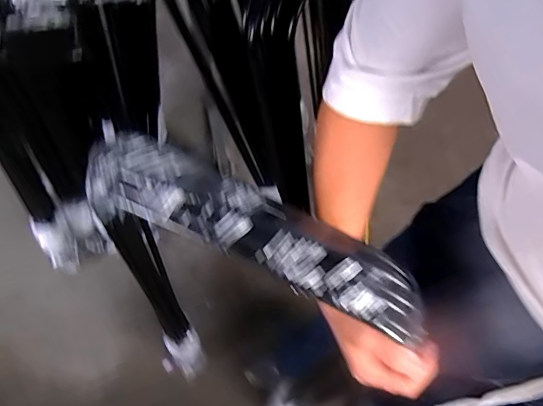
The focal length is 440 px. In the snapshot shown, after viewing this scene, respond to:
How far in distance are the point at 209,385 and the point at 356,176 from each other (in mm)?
850

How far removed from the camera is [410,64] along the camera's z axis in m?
0.325

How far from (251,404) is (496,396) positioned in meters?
0.738

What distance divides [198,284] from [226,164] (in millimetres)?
406

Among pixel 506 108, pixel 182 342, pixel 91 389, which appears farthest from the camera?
pixel 91 389

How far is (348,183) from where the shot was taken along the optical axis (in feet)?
1.255

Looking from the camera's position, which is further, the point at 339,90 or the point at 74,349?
the point at 74,349

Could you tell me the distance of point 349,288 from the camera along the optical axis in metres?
0.352

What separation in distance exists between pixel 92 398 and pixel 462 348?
2.965ft

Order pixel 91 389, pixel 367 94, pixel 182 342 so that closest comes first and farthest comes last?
pixel 367 94, pixel 182 342, pixel 91 389

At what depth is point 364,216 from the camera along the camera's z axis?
395 millimetres

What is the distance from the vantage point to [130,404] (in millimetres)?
1032

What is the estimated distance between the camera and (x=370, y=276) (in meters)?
0.361

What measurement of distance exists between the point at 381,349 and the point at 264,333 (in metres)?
0.832

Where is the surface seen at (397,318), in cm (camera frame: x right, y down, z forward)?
(10.3, 9.4, 35.6)

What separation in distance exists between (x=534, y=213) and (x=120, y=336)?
1088 millimetres

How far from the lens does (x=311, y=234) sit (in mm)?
373

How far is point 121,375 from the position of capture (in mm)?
1099

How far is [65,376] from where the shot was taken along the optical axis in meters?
1.078

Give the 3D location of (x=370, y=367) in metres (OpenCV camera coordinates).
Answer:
(0.083, 0.137, 0.364)

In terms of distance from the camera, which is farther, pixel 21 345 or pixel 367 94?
pixel 21 345

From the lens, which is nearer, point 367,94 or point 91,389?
point 367,94

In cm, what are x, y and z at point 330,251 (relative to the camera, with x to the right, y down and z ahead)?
(4.9, 4.1, 36.5)
